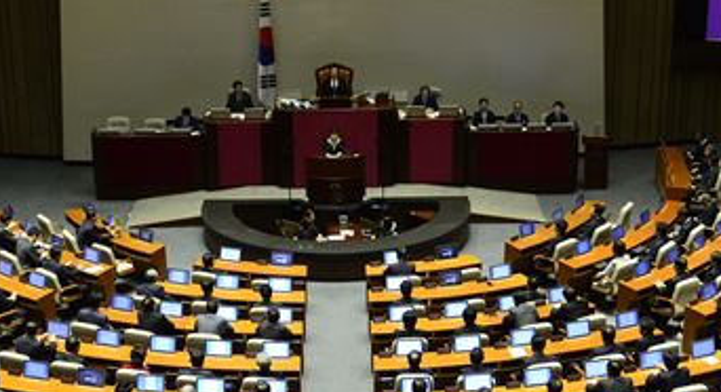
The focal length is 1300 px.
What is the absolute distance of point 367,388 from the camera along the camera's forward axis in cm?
1514

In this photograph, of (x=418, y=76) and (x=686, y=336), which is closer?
(x=686, y=336)

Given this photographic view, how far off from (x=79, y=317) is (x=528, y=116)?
1147 cm

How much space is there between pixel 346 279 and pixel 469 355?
15.7 feet

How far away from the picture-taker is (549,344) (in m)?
14.8

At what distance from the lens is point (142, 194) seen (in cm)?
2263

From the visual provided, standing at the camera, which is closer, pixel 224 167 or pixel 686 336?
pixel 686 336

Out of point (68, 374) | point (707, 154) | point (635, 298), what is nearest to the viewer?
point (68, 374)

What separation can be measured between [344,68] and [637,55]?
19.6 feet

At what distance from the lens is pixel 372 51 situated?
24.3m

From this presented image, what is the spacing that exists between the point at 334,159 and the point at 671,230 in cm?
533

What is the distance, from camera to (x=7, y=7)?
2468 cm

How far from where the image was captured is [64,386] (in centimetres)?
1378

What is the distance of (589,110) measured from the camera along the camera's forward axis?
2467cm

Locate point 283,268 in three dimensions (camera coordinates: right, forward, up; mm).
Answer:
(-1075, 18108, -1014)

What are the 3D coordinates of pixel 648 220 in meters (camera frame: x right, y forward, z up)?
(4.55, 20.63, -0.38)

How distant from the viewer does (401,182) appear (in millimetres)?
22647

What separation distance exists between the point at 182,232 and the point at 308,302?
3.87 metres

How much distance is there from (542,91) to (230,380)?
40.2ft

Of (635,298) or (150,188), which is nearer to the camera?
(635,298)

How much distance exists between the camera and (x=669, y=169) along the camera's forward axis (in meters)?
21.7

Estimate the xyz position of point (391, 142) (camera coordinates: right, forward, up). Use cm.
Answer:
(52, 2231, 93)

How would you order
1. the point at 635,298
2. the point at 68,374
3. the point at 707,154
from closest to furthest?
the point at 68,374, the point at 635,298, the point at 707,154
